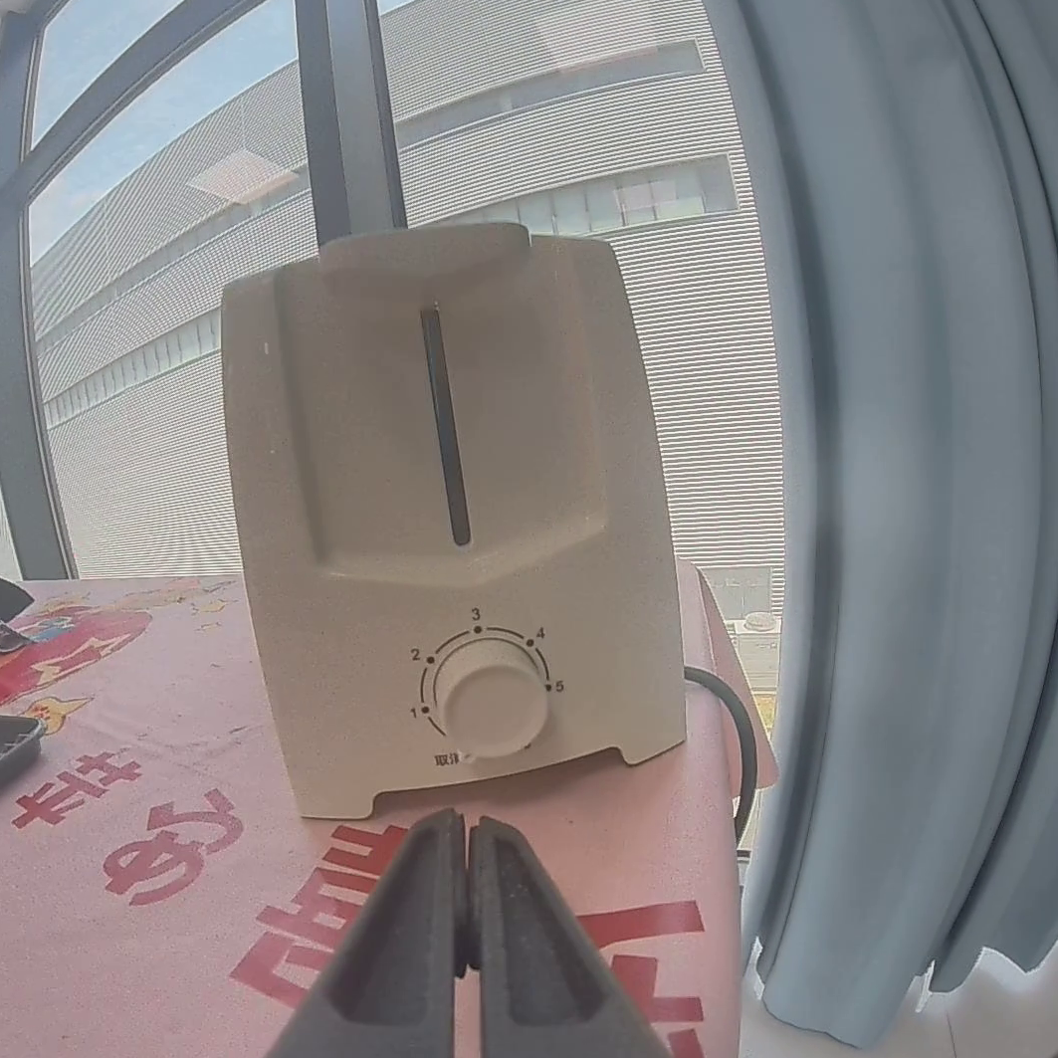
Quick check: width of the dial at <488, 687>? 0.030 meters
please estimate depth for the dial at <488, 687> 0.129 meters
